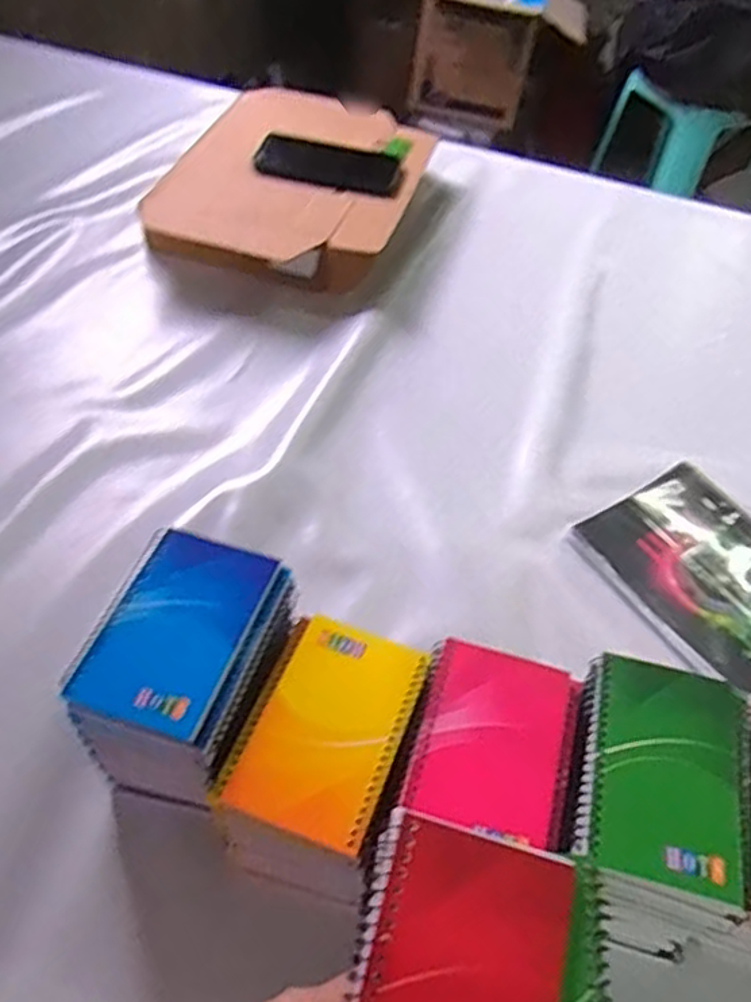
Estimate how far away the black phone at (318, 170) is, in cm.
95.5
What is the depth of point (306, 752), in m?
0.46
